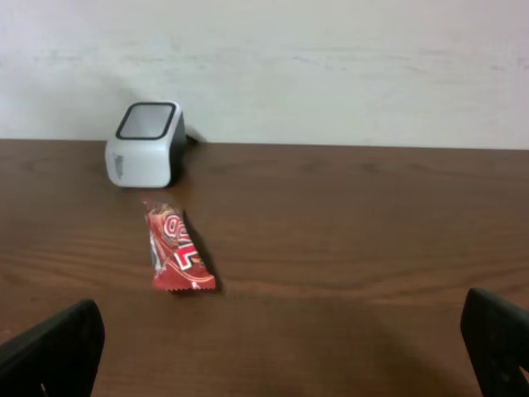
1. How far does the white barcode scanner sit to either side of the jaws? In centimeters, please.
Left by 17 cm.
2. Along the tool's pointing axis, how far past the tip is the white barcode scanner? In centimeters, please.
About 37 cm.
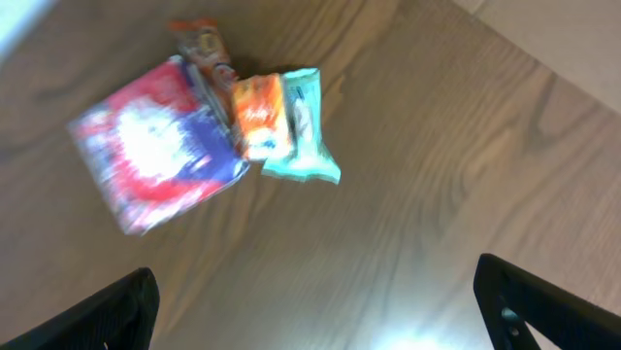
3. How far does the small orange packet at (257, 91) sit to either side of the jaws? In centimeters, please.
Left by 5 cm.
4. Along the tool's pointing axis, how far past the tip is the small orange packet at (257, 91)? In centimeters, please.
About 23 cm.
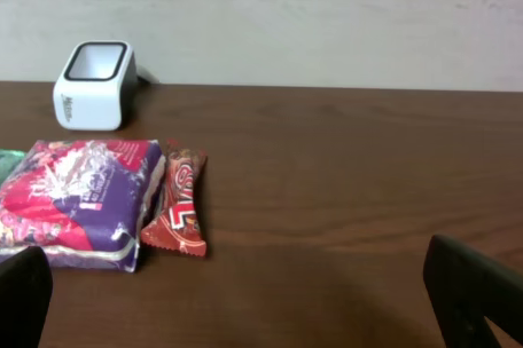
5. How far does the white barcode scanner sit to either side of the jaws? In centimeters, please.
Left by 17 cm.
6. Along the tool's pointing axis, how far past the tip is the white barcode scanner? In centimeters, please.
About 38 cm.
